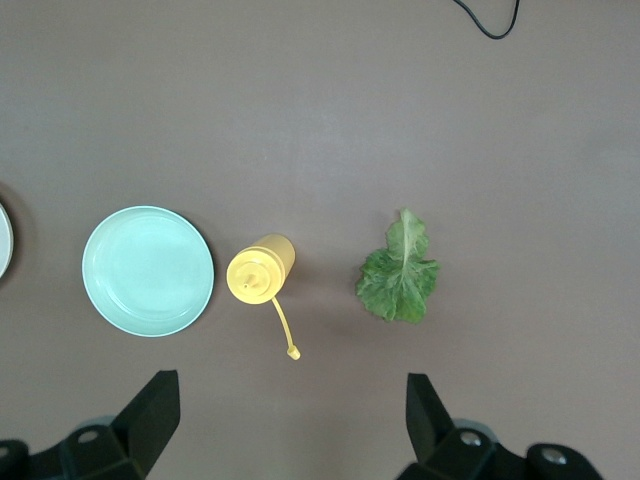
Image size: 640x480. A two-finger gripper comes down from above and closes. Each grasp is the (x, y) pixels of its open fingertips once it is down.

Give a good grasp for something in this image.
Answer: [[222, 277], [294, 284]]

